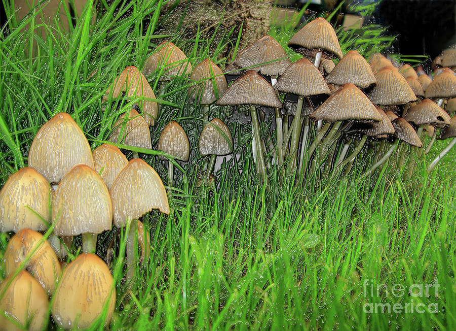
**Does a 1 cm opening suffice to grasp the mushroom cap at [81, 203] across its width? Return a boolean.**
false

